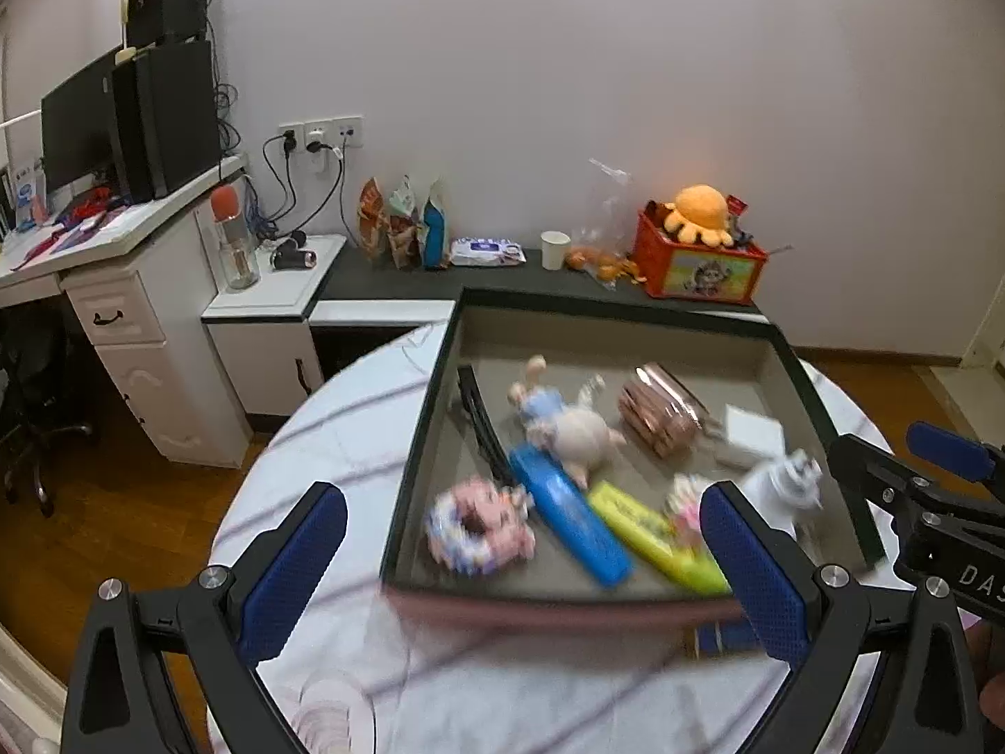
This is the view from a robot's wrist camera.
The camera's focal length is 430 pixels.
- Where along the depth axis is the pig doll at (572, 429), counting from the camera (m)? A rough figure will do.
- Estimated at 0.26 meters.
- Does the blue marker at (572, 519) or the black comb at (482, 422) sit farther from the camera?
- That would be the black comb.
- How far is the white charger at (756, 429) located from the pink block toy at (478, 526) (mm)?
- Around 211 millimeters.
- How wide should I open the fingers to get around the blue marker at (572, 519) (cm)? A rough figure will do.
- The blue marker at (572, 519): about 3 centimeters.
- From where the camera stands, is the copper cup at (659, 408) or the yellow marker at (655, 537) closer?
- It looks like the yellow marker is nearer.
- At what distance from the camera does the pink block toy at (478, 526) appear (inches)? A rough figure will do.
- 9 inches.
